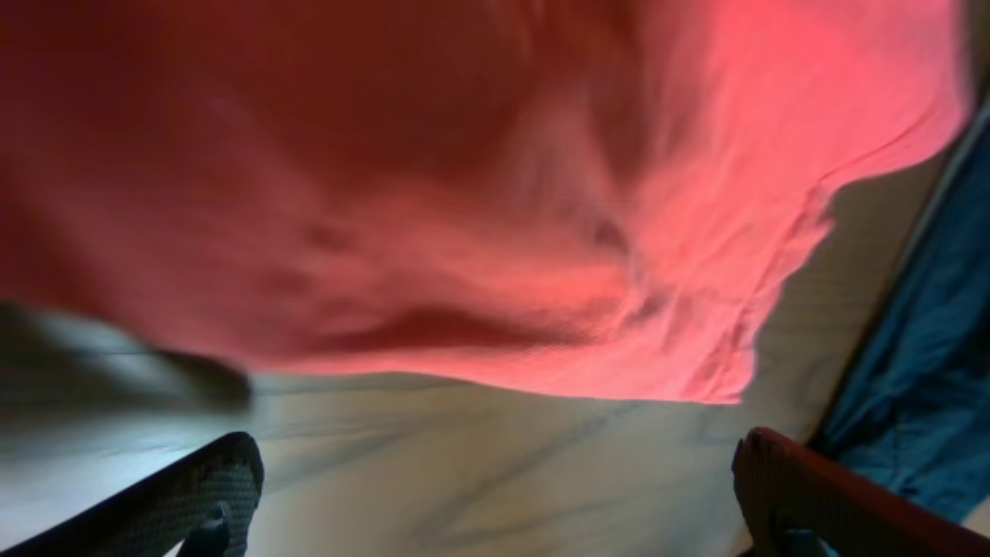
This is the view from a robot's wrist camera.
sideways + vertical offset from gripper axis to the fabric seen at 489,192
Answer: left: 0.1 centimeters / up: 4.1 centimeters
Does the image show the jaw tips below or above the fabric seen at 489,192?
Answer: below
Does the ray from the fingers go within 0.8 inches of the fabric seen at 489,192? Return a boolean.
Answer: false
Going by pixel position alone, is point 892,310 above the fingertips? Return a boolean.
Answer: true
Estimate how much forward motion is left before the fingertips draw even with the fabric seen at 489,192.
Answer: 3.6 centimeters
